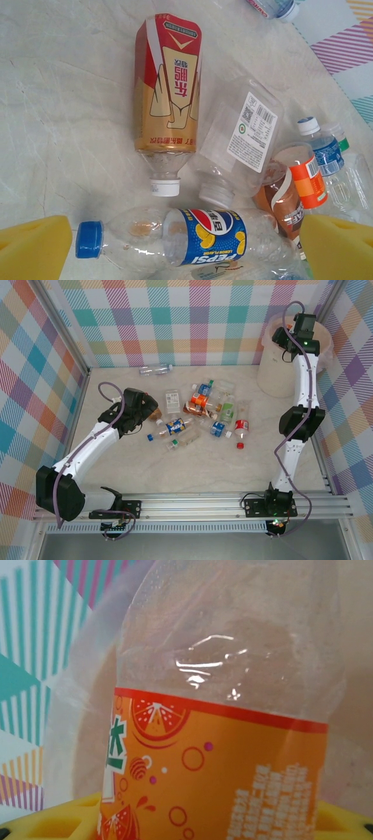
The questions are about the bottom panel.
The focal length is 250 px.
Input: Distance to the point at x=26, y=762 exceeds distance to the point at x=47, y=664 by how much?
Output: 0.114 metres.
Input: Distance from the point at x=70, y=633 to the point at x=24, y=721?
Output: 0.135 metres.
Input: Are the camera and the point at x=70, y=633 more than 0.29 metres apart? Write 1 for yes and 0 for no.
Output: 0
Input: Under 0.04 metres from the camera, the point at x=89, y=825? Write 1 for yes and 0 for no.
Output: 0
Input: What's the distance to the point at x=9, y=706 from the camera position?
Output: 0.254 metres.
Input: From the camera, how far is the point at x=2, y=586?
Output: 0.168 metres.
